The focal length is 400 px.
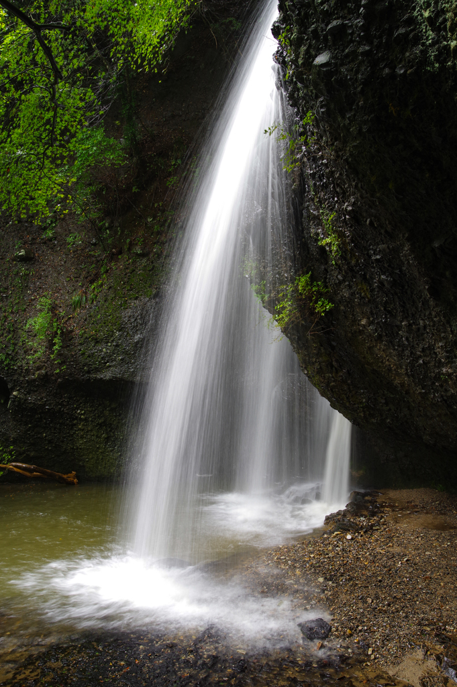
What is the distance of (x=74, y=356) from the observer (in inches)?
347

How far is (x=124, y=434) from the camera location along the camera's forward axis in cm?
889

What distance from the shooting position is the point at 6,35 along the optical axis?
941 cm

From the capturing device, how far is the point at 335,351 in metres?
5.66

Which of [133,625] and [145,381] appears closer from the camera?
[133,625]

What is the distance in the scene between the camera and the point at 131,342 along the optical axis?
862 cm

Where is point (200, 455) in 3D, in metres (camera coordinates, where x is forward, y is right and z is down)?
(9.41, -0.66, 2.64)

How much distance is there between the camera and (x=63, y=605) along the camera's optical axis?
13.7 feet

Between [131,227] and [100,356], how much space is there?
3.48 m

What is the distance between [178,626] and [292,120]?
5650 millimetres

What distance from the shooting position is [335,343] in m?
5.57

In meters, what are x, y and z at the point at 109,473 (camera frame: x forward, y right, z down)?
(8.91, -2.64, 2.89)

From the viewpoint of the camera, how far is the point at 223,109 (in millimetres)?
9289

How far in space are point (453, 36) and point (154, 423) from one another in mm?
6763

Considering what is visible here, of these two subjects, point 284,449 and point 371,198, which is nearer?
point 371,198

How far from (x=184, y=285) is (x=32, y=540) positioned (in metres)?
4.91

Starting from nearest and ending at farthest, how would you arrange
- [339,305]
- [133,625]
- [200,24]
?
[133,625], [339,305], [200,24]

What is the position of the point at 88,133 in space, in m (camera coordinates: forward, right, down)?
(9.53, -3.33, -4.98)

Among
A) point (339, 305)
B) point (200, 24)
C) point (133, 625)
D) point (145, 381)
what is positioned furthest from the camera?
point (200, 24)

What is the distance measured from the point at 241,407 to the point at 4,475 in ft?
17.8

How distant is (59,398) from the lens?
349 inches

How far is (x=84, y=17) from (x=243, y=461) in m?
11.0
